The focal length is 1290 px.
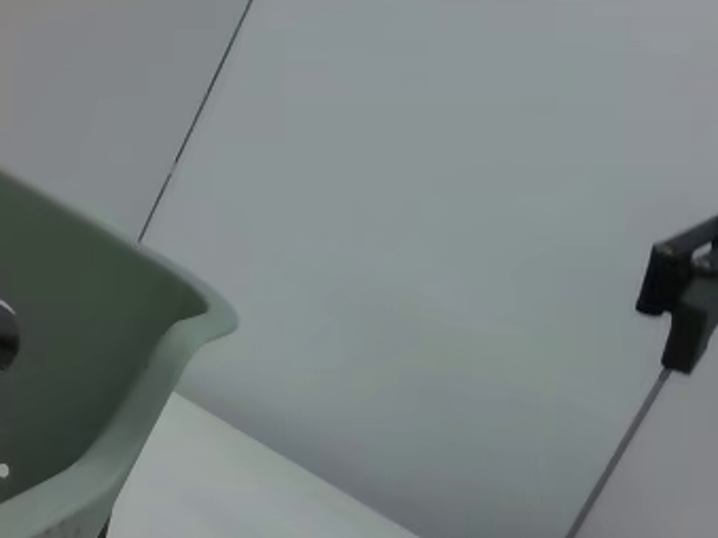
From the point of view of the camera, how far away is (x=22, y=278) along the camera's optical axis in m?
0.400

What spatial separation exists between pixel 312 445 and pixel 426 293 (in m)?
0.142

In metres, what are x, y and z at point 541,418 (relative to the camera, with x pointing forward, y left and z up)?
(0.905, -0.126, -0.104)

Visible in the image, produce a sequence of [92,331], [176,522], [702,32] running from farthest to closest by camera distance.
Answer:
[702,32]
[176,522]
[92,331]

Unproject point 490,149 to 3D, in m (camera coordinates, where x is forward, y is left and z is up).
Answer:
(0.897, -0.089, 0.081)

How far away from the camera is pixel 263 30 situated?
36.21 inches

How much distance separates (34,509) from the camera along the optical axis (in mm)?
265

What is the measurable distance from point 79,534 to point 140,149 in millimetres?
591

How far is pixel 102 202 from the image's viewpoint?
88.4 centimetres

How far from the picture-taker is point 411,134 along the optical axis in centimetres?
90.6

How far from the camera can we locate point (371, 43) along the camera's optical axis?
90.6 centimetres

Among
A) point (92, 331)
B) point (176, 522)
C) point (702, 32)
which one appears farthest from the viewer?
point (702, 32)

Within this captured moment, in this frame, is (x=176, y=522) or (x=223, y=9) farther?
(x=223, y=9)

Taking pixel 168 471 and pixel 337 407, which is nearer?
pixel 168 471

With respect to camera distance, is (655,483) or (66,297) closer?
(66,297)

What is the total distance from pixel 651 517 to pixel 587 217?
0.691ft

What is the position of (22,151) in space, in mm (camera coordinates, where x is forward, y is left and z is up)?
(751, 197, 69)

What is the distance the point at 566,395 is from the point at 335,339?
0.166 meters

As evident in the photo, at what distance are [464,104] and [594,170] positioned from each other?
0.098 m

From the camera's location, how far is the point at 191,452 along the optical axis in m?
0.831

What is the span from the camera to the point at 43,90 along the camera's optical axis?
0.740 meters

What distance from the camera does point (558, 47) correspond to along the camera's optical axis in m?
0.884

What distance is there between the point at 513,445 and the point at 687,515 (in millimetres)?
123
